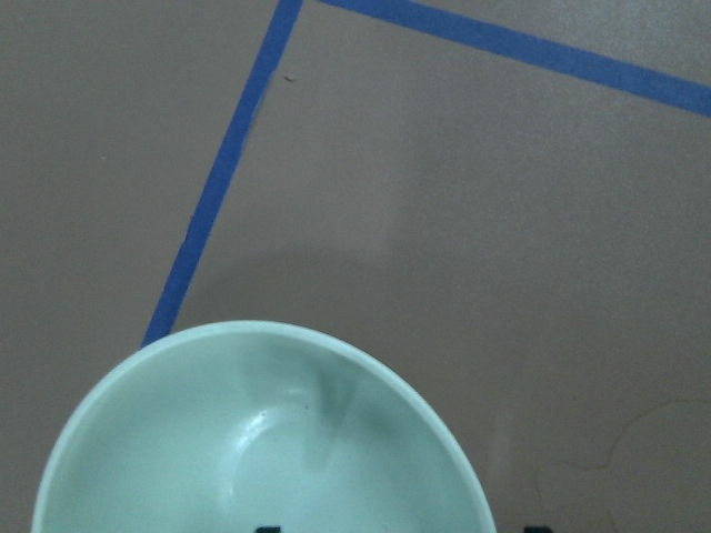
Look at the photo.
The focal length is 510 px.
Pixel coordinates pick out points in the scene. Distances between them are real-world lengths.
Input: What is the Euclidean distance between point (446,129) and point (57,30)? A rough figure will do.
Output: 0.17 m
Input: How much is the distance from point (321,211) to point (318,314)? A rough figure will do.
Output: 0.04 m
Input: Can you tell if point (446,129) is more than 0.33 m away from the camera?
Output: no
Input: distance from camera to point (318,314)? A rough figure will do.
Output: 0.19 m
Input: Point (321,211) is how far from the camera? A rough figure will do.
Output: 0.19 m
